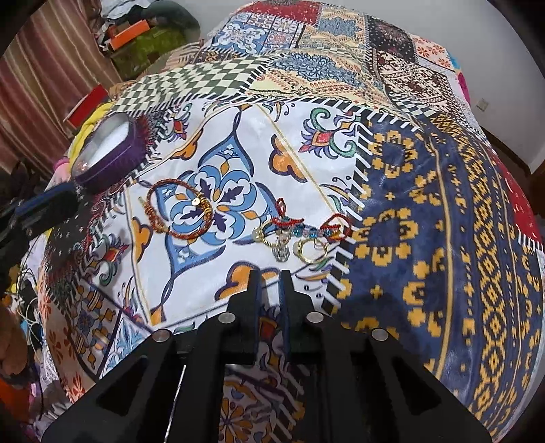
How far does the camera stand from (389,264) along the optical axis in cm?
9.7

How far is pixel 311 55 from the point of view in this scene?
0.235 metres

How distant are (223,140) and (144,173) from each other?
8.6 cm

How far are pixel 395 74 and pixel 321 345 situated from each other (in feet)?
1.708

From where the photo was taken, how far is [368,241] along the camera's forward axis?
0.114 meters

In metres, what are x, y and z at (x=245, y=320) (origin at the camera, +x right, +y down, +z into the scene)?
(-0.009, 0.039, 0.081)

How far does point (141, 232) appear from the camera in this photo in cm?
14.6

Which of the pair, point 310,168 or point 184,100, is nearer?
point 310,168

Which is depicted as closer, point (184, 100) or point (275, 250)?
point (275, 250)

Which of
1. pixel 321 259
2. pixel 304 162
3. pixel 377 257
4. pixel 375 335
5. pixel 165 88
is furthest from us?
pixel 165 88

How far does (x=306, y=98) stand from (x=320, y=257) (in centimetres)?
12.7

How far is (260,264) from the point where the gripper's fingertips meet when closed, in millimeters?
13

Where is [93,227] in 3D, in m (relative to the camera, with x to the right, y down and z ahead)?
(-0.166, 0.002, 0.153)

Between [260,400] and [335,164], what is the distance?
15.7 centimetres

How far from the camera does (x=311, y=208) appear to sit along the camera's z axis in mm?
141

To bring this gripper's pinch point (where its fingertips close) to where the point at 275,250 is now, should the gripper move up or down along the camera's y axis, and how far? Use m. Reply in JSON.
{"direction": "up", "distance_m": 0.020}

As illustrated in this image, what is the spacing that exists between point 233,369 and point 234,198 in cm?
11.7

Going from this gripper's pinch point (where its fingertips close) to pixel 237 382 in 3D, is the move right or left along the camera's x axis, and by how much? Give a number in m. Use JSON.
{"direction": "left", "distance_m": 0.018}

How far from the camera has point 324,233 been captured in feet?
0.439

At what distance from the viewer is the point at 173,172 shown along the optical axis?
169 millimetres

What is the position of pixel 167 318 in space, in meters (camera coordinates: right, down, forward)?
(-0.064, 0.061, 0.117)

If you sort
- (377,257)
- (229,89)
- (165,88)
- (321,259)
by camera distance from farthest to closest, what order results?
(165,88) → (229,89) → (321,259) → (377,257)

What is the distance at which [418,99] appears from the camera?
26.3 centimetres

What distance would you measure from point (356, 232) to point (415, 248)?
0.134 feet

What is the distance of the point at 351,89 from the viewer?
0.175 m

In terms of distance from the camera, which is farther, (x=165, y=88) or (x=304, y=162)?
(x=165, y=88)

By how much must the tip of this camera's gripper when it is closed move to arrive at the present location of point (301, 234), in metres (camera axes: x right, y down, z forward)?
(0.022, -0.030, 0.007)
